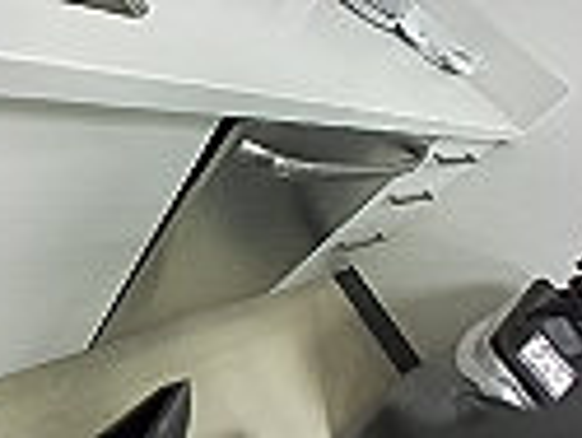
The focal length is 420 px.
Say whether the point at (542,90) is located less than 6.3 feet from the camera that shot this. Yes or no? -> Yes.
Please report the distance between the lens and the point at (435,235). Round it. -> 5 feet.
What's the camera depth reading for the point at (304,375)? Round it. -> 5 feet.
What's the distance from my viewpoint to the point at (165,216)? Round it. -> 2 feet.
